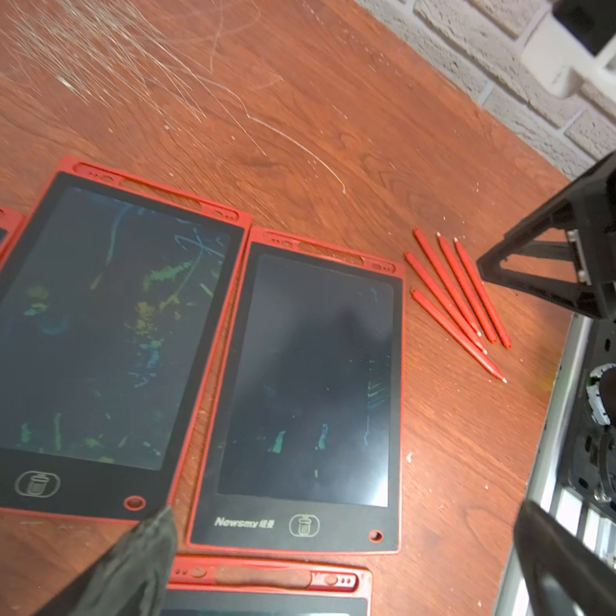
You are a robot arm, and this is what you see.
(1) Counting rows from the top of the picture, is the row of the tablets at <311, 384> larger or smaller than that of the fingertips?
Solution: smaller
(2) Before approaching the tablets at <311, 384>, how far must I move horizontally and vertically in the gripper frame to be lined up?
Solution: left by 2.9 centimeters; down by 7.3 centimeters
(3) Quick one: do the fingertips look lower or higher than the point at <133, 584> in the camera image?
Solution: higher
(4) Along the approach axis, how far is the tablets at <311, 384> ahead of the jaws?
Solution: 15.0 centimeters
